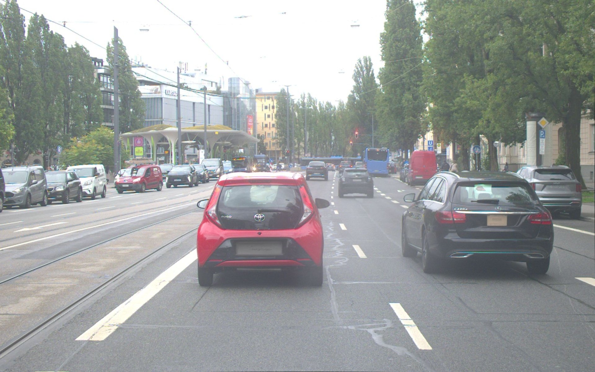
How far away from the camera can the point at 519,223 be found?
13960 mm

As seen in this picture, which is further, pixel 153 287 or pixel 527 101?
pixel 527 101

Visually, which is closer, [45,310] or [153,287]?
[45,310]

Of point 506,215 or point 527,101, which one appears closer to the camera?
point 506,215

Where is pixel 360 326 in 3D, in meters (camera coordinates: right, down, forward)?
(0.64, 1.40, 10.35)

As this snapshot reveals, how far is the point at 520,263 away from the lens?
14058mm

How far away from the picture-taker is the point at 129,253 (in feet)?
61.4

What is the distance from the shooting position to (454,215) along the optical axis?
14204mm

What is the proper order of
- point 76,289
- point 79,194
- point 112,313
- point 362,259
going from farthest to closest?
1. point 79,194
2. point 362,259
3. point 76,289
4. point 112,313

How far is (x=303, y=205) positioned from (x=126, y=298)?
2.41 metres

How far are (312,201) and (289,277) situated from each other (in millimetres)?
1000

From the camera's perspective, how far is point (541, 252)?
1382 cm

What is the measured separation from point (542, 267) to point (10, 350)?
7.97m

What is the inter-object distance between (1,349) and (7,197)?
3256 cm

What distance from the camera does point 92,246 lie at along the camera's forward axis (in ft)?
67.1

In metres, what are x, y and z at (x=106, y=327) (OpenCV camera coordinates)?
(-1.80, 1.37, 10.14)

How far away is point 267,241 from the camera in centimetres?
1281

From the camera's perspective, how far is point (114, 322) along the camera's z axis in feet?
34.3

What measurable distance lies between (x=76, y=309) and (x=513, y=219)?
5.80 meters

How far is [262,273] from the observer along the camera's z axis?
13.1 metres

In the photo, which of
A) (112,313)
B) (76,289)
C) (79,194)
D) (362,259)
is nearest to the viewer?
(112,313)

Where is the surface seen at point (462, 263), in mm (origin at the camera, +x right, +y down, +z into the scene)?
(2186, 1050, 13919)

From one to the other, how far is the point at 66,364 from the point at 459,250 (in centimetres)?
693
